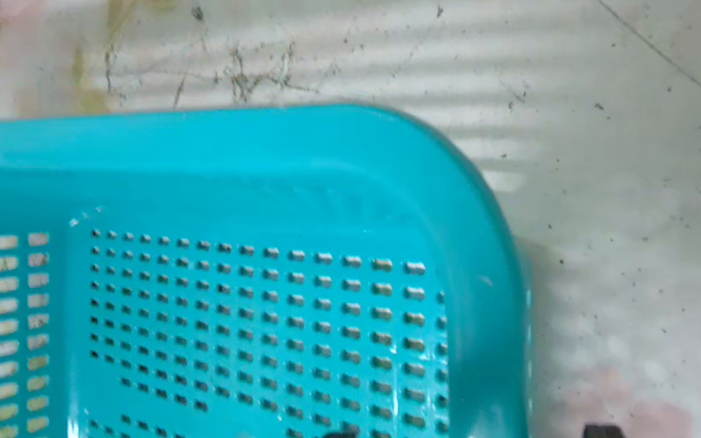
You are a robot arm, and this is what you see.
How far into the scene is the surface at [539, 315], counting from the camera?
18.9 cm.
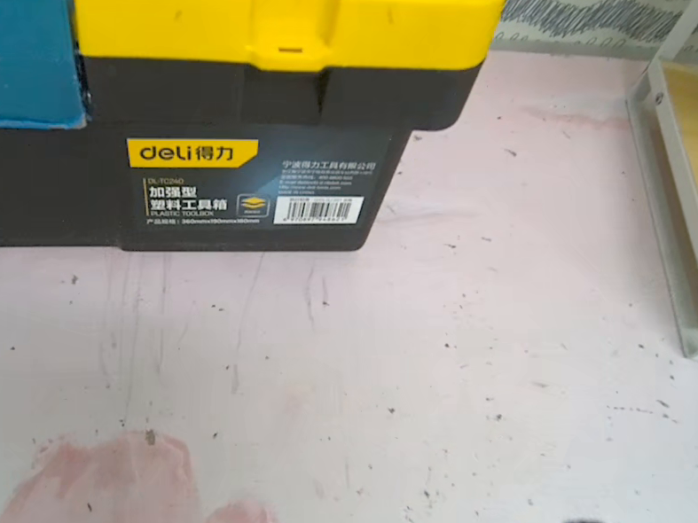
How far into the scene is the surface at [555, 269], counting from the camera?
35.1 cm.
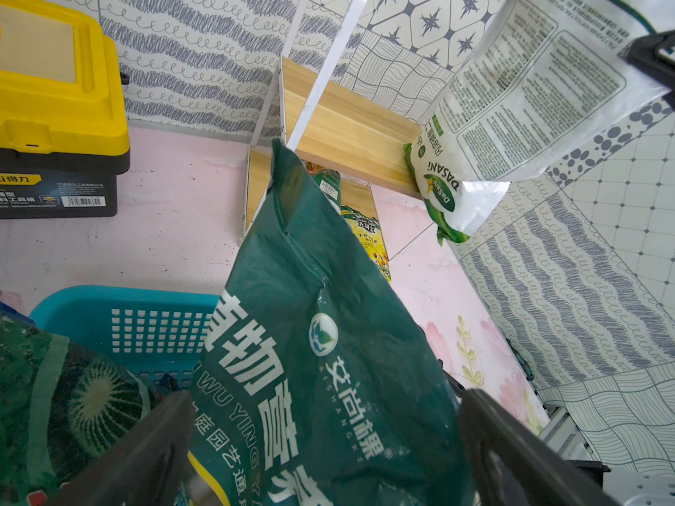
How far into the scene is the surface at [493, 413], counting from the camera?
8.3 cm.
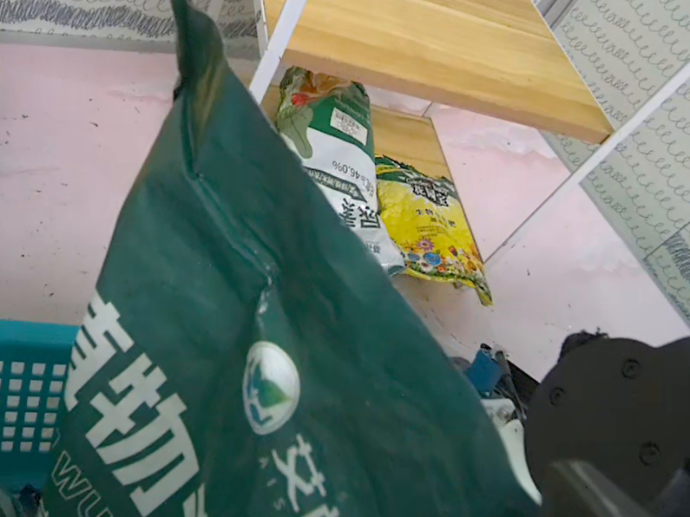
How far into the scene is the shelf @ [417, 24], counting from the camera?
44.6 cm.
